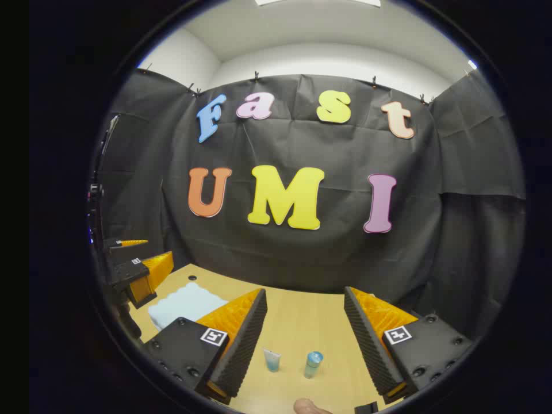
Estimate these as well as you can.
the surface at column 365, row 155 distance from lens = 0.758 meters
the surface at column 327, row 307 camera range = 0.645 meters
the surface at column 360, row 99 depth from viewpoint = 0.784 meters
the surface at column 421, row 306 range from camera = 0.624 meters
camera range to the surface at column 420, row 304 = 0.637 meters
